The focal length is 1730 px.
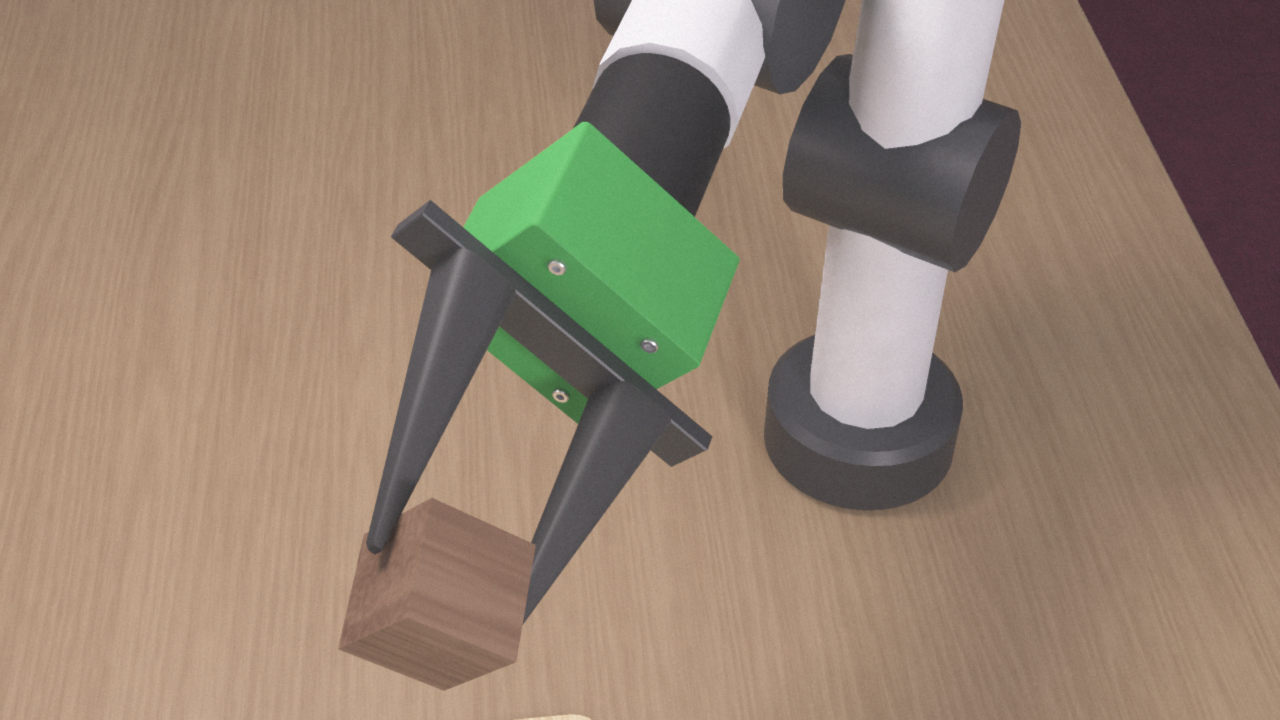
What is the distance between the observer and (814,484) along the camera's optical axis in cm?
70.7

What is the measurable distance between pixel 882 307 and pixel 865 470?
7.5cm

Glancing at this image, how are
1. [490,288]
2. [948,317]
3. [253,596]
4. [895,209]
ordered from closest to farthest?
[490,288] < [895,209] < [253,596] < [948,317]

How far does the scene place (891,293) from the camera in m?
0.648

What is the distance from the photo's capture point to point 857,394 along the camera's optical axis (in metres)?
0.687

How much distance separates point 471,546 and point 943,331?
427mm

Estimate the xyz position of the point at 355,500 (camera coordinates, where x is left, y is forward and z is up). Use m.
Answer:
(0.117, 0.712, -0.058)

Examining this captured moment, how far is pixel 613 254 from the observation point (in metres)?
0.460

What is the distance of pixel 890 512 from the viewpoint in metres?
0.713

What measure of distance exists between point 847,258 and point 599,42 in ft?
1.160

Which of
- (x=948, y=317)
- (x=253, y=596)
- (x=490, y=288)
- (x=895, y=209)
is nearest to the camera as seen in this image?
(x=490, y=288)

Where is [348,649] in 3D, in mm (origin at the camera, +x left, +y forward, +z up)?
(69, 411, -69)

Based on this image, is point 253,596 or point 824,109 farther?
point 253,596

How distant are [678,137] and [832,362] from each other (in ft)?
0.673

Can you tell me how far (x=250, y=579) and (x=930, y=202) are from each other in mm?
302

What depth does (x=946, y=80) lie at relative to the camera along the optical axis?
1.923 feet

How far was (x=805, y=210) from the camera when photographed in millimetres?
638

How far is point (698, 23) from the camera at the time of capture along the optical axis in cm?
52.8

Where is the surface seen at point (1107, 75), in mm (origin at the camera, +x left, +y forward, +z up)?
(-255, 943, 155)

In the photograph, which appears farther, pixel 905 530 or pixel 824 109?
pixel 905 530

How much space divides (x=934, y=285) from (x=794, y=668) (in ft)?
0.508

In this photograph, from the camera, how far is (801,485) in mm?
713
